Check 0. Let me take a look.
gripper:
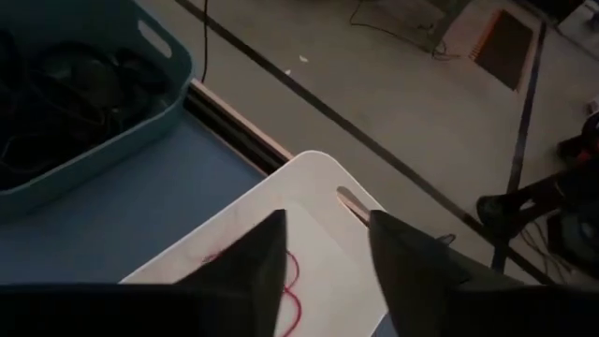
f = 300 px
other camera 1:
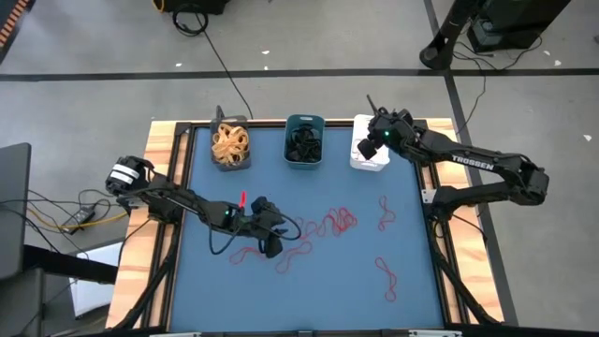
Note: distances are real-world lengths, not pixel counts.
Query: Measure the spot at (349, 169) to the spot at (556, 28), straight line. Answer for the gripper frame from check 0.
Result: ~3.90 metres
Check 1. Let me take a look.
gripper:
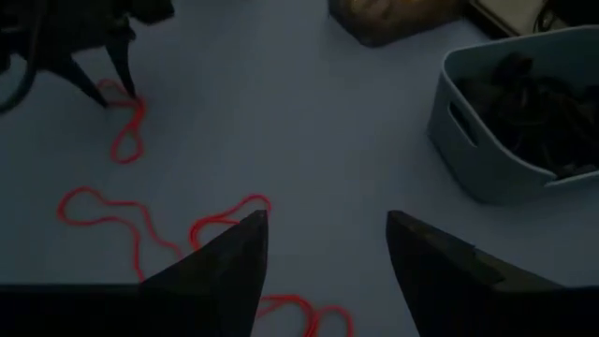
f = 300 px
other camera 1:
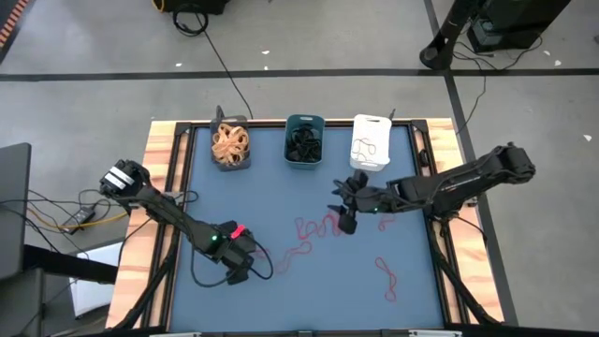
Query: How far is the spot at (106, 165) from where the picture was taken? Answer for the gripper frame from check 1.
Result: ~0.31 metres
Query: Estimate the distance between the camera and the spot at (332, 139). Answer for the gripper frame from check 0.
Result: ~1.54 metres
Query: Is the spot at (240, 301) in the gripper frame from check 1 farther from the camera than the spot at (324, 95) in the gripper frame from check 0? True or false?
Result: false
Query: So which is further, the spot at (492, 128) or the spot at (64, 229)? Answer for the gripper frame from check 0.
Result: the spot at (492, 128)
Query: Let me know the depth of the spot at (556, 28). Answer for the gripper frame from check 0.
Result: ~3.61 metres
